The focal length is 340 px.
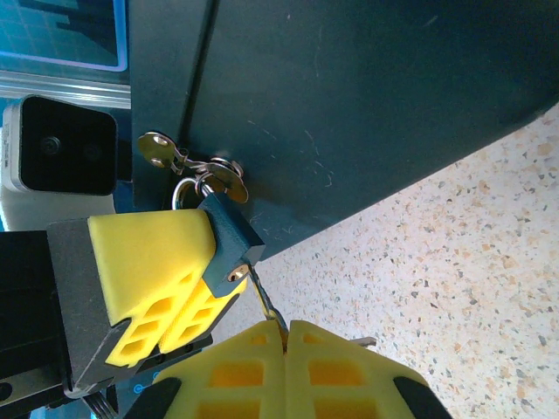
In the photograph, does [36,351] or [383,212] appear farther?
[383,212]

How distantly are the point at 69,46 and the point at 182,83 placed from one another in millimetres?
752

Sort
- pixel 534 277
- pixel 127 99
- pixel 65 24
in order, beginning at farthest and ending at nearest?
pixel 127 99, pixel 65 24, pixel 534 277

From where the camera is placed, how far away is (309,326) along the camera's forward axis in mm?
86

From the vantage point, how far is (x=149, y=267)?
0.331ft

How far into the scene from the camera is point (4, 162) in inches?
5.77

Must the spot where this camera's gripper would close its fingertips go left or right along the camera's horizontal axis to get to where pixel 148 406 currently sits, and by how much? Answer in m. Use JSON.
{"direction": "left", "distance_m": 0.023}

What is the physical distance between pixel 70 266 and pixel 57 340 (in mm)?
40

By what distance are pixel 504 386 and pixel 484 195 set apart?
71 mm

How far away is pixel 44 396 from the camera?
0.13 metres

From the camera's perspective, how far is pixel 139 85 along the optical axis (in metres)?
0.09

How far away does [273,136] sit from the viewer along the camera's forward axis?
98mm

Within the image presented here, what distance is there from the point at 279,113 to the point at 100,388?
0.387 ft

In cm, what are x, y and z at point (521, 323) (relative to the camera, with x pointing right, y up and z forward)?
(8.5, -3.9, 11.9)

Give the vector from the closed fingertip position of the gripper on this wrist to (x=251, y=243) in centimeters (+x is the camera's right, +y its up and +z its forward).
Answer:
(-1.0, 2.6, 0.6)

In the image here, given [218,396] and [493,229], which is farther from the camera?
[493,229]

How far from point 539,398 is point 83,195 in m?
0.20

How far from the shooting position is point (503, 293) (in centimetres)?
12.5

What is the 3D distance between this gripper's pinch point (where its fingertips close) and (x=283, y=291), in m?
0.22

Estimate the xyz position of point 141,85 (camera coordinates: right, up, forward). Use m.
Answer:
(-0.036, 0.032, 0.087)

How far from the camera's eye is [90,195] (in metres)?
0.17

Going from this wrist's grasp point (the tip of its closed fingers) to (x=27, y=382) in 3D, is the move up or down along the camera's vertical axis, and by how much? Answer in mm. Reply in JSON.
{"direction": "down", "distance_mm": 28}

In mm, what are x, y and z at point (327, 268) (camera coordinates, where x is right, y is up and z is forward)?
(33, -39, 240)

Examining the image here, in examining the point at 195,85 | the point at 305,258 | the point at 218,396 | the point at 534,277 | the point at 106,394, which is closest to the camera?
the point at 218,396

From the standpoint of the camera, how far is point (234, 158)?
111 mm

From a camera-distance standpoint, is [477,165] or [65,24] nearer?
[477,165]

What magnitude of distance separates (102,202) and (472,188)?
171 millimetres
